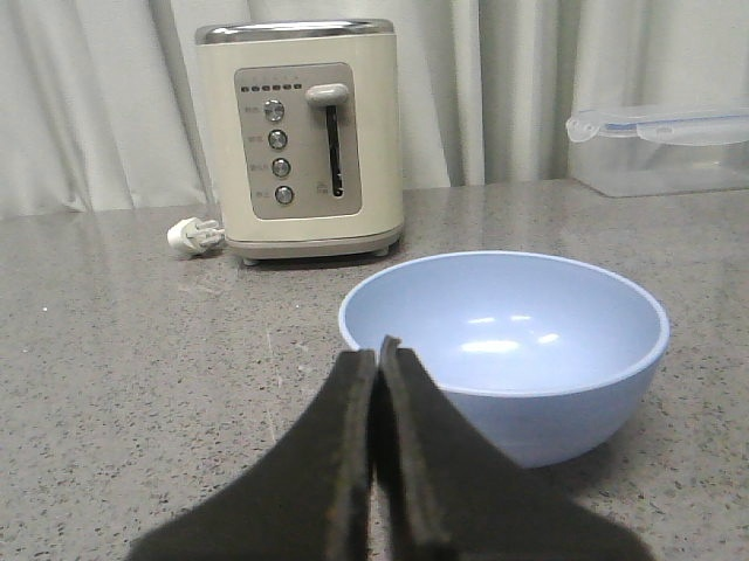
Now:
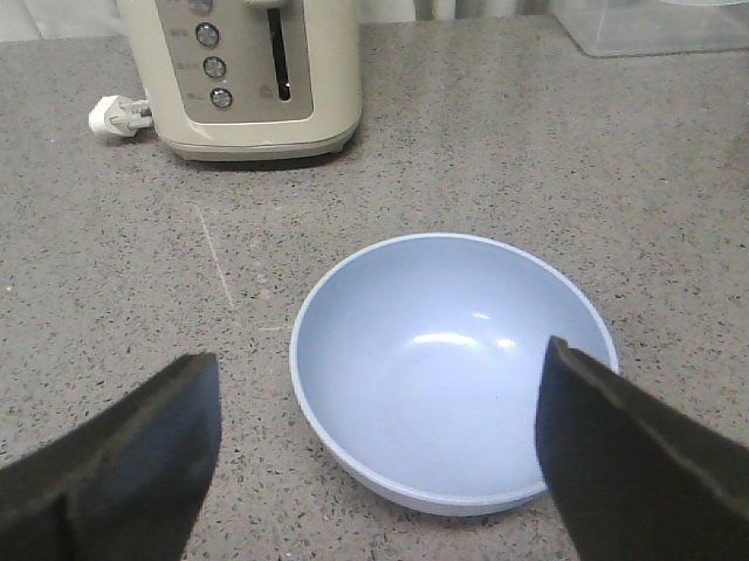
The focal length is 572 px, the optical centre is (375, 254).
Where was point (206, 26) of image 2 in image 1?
[277, 132]
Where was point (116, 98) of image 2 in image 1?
[193, 220]
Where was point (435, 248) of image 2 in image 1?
[476, 267]
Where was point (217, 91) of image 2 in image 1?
[281, 189]
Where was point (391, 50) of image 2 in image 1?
[430, 201]
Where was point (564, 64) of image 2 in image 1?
[587, 203]
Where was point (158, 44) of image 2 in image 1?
[237, 151]
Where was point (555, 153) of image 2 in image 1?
[587, 250]
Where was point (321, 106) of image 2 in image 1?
[368, 203]
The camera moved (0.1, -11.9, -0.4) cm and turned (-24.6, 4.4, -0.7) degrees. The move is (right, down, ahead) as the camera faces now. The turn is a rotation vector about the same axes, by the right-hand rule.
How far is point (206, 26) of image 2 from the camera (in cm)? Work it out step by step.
In image 1: (277, 132)
Lens distortion: small
Without the rotation = (277, 132) rotated by (24.6, -4.4, 0.7) degrees = (207, -179)
Shift in y = -179 − 26 = -205 px
Pixels from centre = -179 − 254 = -433 px
Depth = (focal length × move down − pixels from centre × move ahead) ÷ shift = (572 × (-11.9) − (-433) × (-0.4)) ÷ (-205) = (-6806.8 − 173.2) ÷ (-205) = -6980 ÷ (-205) = 34.0 cm
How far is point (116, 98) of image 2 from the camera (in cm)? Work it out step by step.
In image 1: (193, 220)
Lens distortion: small
Without the rotation = (193, 220) rotated by (24.6, -4.4, 0.7) degrees = (117, -59)
Shift in y = -59 − 98 = -157 px
Pixels from centre = -59 − 254 = -313 px
Depth = (focal length × move down − pixels from centre × move ahead) ÷ shift = (572 × (-11.9) − (-313) × (-0.4)) ÷ (-157) = (-6806.8 − 125.2) ÷ (-157) = -6932 ÷ (-157) = 44.2 cm
